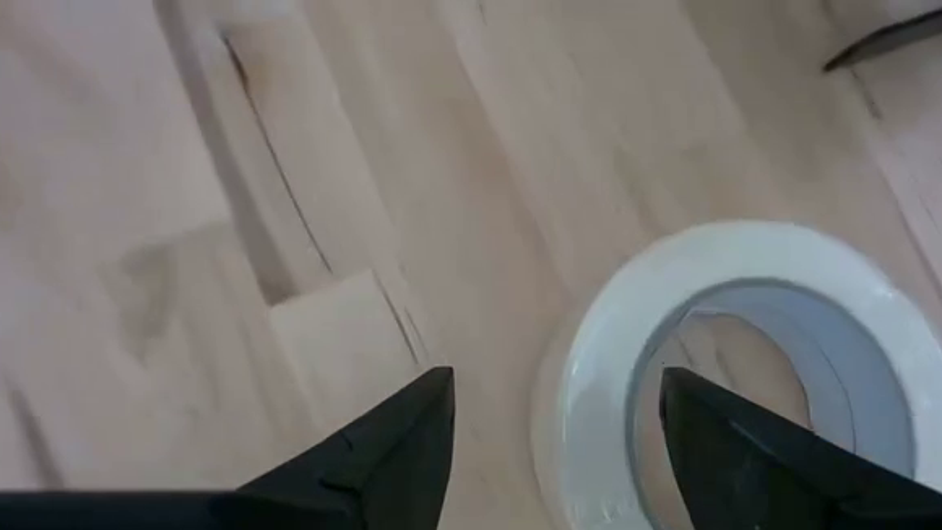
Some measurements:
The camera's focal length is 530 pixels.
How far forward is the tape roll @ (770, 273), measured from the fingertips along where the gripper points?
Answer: ~3.8 centimeters
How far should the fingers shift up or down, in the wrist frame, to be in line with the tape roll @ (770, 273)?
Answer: Up by 1.2 centimeters
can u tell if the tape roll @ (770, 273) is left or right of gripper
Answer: Right
